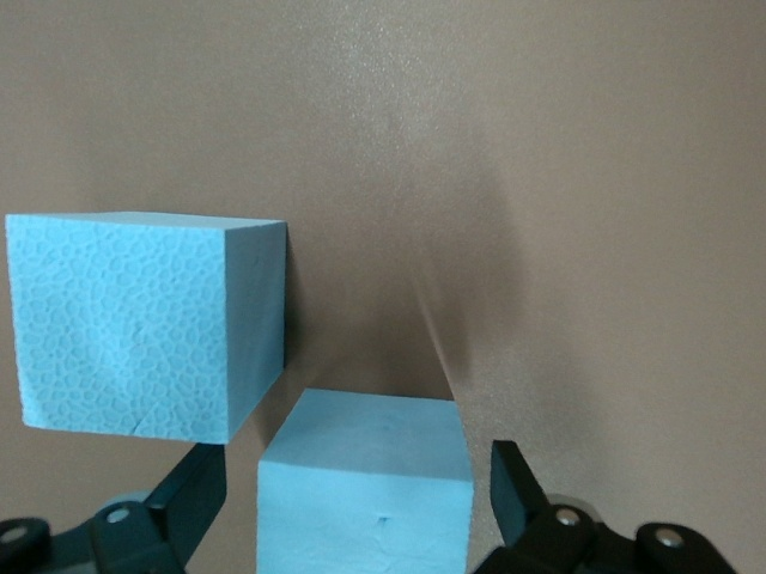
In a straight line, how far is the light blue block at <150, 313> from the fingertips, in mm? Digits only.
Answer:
88
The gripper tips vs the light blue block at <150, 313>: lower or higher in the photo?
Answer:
lower
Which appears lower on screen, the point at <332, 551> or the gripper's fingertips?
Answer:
the point at <332, 551>
